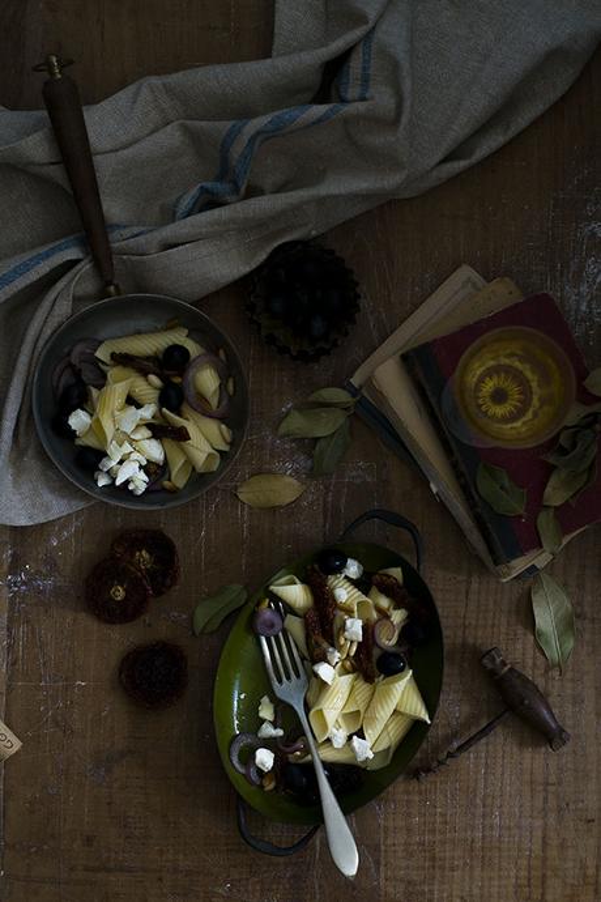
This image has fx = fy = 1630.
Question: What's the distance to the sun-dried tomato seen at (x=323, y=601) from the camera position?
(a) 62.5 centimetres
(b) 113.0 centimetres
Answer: b

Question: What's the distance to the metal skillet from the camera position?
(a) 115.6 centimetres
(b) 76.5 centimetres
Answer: a

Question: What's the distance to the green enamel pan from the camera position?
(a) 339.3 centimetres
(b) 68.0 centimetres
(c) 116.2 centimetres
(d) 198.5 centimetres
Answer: c

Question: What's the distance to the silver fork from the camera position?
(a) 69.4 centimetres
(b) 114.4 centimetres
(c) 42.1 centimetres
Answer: b

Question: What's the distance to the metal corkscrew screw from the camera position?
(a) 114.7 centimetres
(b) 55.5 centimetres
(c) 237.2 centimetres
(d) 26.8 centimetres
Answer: a

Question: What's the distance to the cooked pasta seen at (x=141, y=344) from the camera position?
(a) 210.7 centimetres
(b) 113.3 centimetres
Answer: b

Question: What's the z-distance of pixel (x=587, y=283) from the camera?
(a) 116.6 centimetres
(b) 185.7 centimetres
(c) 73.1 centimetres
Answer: a

